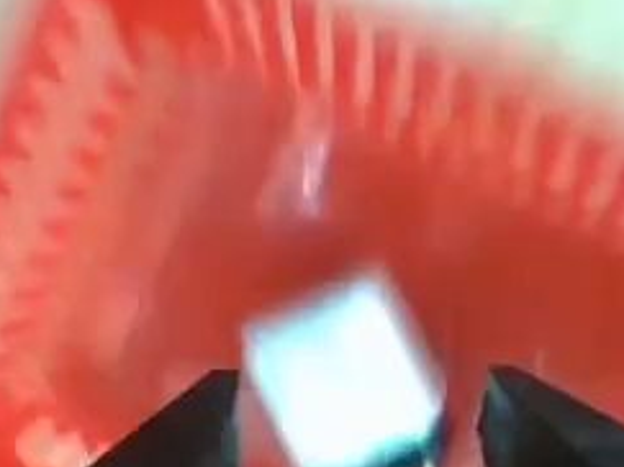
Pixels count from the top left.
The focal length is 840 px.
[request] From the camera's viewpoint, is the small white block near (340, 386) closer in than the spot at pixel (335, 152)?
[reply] yes
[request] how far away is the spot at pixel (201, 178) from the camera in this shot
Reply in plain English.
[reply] 18.7 cm from the camera.
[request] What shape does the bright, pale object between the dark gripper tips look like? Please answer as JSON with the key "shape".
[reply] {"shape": "rectangular"}
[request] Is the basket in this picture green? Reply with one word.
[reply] No
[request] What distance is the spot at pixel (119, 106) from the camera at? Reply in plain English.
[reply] About 18.9 cm from the camera.
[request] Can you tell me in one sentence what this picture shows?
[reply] A blurry close-up looks down into a red slatted basket holding a pale, boxy object, with the dark tips of a gripper on either side of it.
